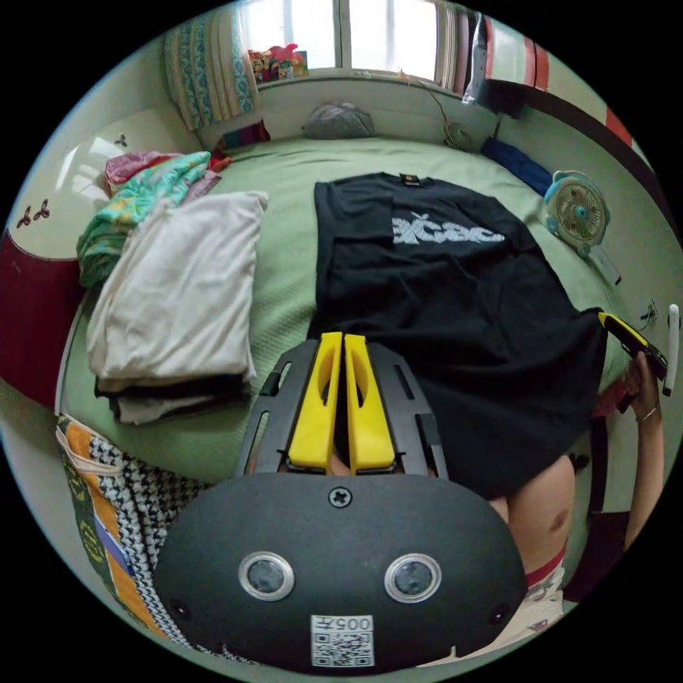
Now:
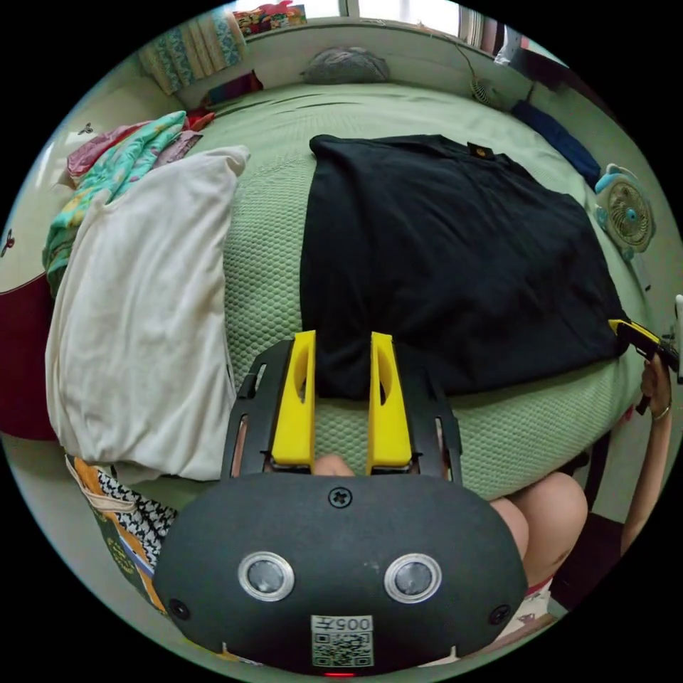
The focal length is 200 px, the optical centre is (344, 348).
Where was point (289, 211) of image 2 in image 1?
[292, 236]
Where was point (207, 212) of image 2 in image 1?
[249, 226]
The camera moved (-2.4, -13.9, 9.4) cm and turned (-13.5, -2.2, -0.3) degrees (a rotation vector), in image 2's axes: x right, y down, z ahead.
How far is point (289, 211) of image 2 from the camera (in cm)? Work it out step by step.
Same point in image 1: (292, 236)
Lens distortion: too large to triangulate
Depth by eye ≈ 22.0 cm
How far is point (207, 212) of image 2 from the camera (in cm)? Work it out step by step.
Same point in image 1: (249, 226)
Lens distortion: too large to triangulate
Depth by eye ≈ 13.0 cm
